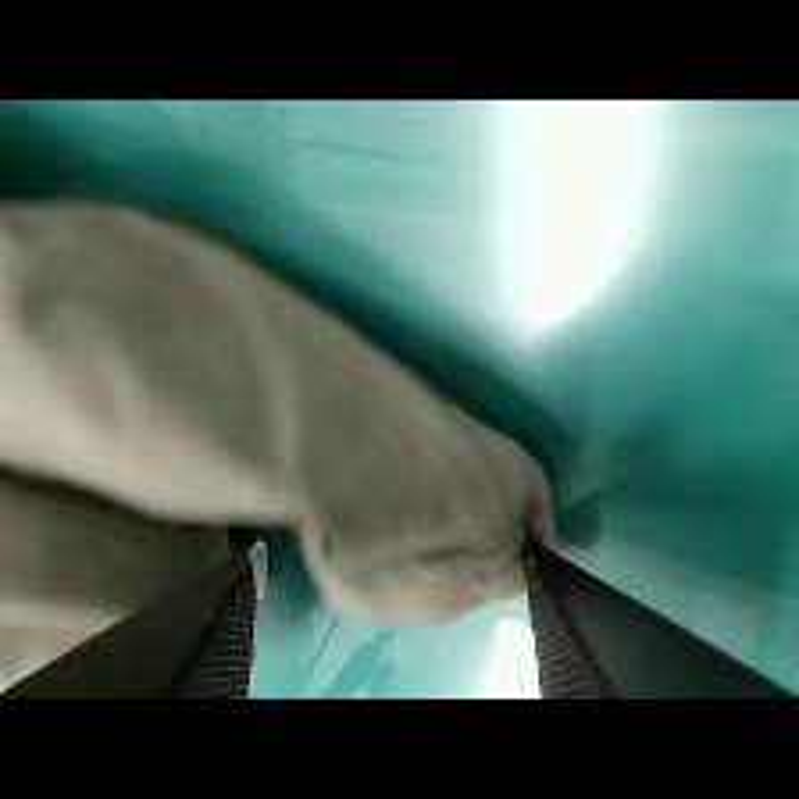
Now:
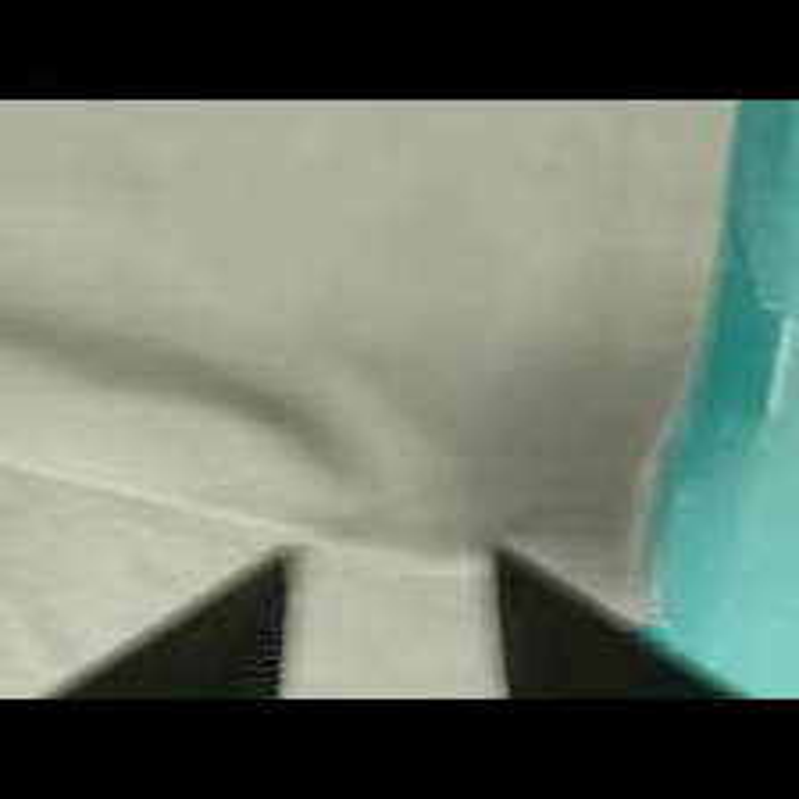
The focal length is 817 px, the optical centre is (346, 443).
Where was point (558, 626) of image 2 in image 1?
on the gripper
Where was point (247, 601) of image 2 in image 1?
on the gripper
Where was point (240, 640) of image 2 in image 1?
on the gripper
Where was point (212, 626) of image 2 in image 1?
on the gripper
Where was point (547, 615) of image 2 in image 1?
on the gripper
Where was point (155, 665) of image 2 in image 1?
on the gripper
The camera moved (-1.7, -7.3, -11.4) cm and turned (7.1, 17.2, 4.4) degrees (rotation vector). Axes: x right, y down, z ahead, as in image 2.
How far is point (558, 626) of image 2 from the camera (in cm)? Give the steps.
In image 1: it moves with the camera, so can't triangulate
Estimated depth ≈ 13.1 cm
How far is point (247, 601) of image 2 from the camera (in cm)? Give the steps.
In image 1: it moves with the camera, so can't triangulate
Estimated depth ≈ 13.6 cm
